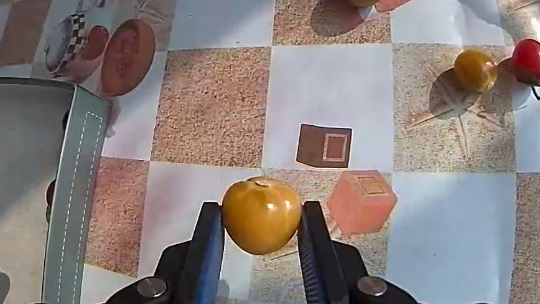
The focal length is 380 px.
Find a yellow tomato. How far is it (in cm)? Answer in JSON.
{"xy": [263, 215], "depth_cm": 11.0}
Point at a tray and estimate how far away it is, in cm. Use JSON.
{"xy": [77, 148], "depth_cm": 19.4}
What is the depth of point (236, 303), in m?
0.17
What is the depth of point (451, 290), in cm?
14.6
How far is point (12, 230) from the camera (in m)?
0.22
